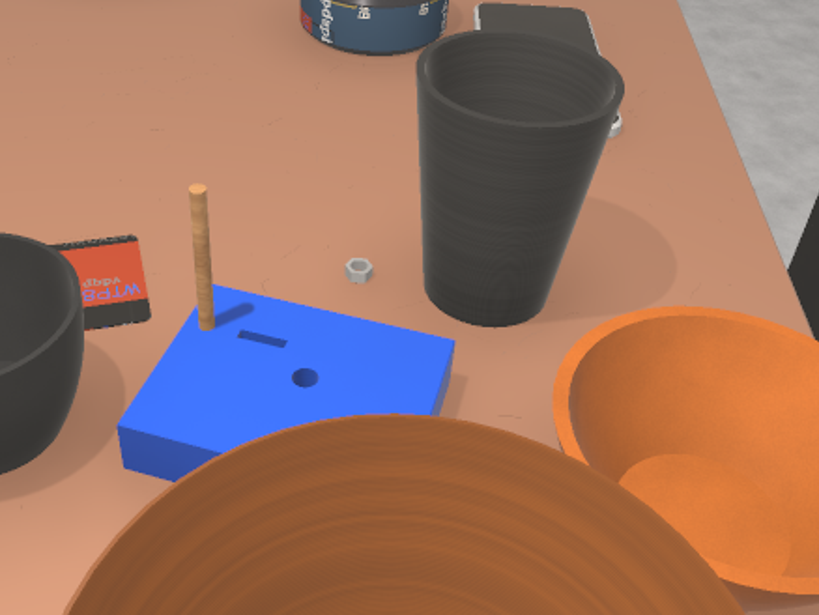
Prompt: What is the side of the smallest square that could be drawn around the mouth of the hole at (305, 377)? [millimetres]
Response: 9 mm

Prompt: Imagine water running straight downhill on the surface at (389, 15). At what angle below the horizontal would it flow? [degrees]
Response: 89°

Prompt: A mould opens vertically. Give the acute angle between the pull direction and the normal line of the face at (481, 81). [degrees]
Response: 83°

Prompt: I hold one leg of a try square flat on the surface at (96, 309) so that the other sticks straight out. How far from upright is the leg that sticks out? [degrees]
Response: 0°

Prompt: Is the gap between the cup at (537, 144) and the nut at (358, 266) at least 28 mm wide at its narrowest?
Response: no

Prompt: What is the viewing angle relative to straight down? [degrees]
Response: 49°

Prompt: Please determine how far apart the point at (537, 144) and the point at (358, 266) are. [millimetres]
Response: 108 mm

